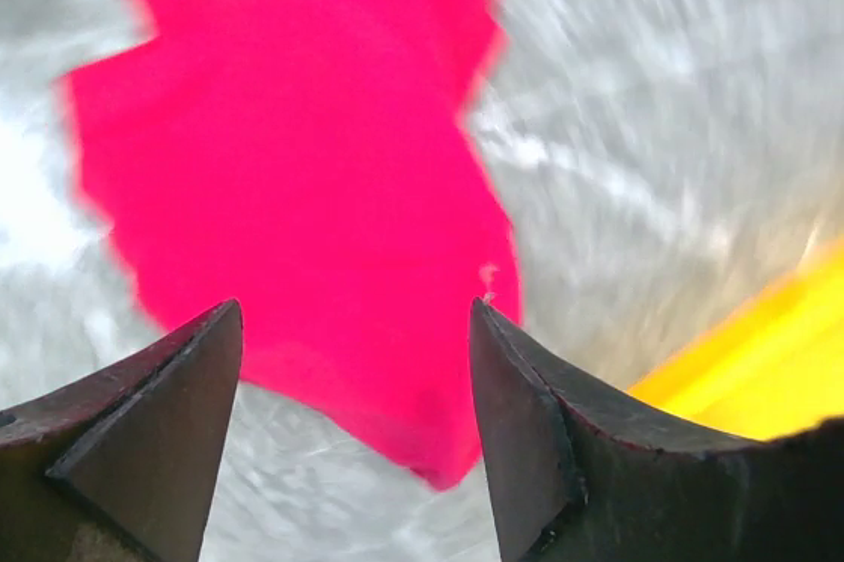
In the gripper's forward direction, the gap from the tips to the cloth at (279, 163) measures 161 mm.
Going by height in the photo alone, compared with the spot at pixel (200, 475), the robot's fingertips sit higher.
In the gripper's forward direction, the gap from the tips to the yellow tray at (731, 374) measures 64 mm.
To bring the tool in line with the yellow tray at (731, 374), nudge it right.
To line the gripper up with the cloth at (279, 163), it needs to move 48 mm to the left.
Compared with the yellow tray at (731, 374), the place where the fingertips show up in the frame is higher.
